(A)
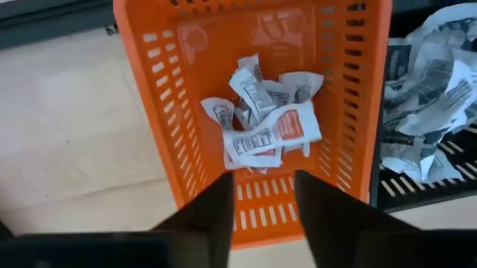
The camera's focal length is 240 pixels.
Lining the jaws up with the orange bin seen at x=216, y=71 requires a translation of 2.6 centimetres left and 4.2 centimetres up.
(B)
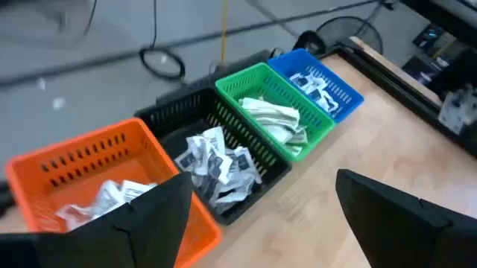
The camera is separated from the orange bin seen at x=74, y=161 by 22.6 centimetres.
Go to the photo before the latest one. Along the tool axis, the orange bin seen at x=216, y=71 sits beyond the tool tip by 6.5 centimetres.
